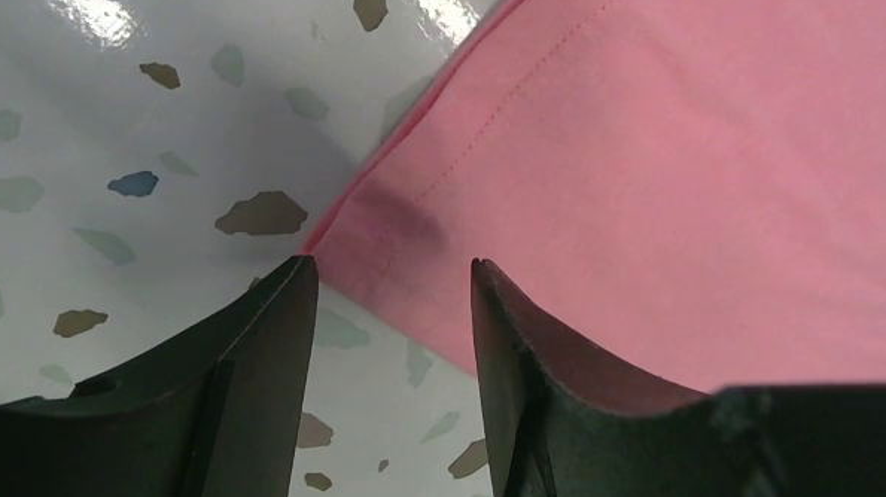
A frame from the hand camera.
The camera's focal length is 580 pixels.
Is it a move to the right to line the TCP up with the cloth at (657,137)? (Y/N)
Y
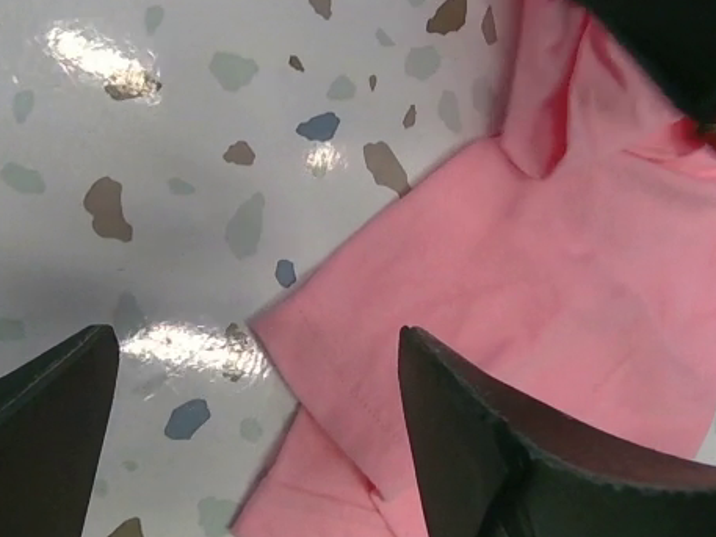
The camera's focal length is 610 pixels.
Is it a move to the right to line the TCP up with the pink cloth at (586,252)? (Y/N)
Y
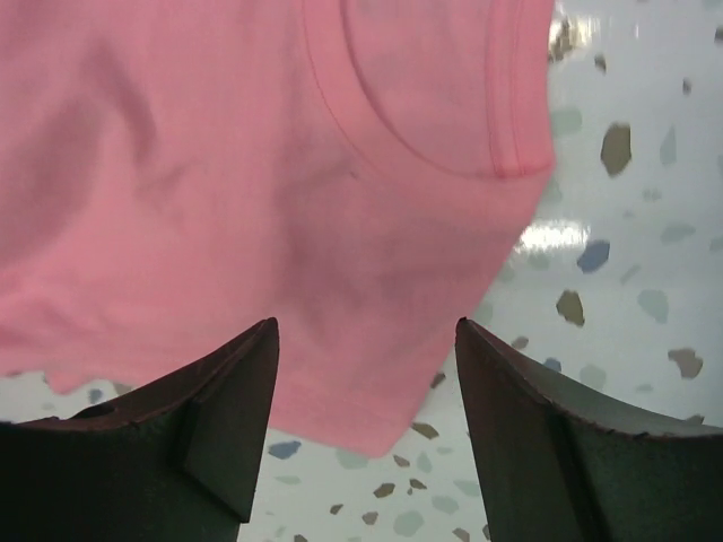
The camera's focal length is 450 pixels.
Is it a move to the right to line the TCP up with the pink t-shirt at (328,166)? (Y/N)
N
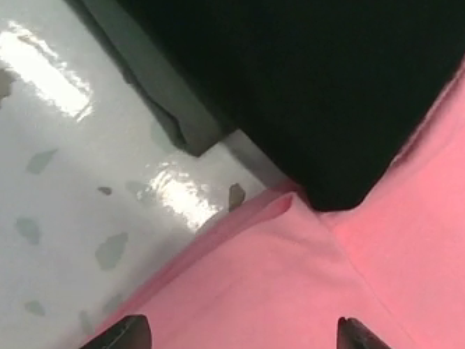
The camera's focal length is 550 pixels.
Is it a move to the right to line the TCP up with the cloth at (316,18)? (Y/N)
Y
